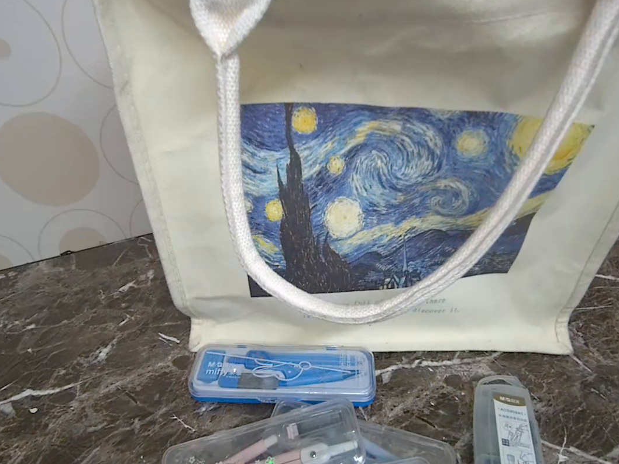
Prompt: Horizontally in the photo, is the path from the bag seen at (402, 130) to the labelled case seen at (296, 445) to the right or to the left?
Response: left

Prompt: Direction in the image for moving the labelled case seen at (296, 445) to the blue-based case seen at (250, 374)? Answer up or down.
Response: up

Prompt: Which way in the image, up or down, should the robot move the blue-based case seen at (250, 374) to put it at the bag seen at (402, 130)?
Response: up

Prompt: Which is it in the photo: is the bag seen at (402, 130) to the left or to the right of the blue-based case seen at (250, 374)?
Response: right

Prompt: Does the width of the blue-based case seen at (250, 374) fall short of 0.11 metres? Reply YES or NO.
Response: YES

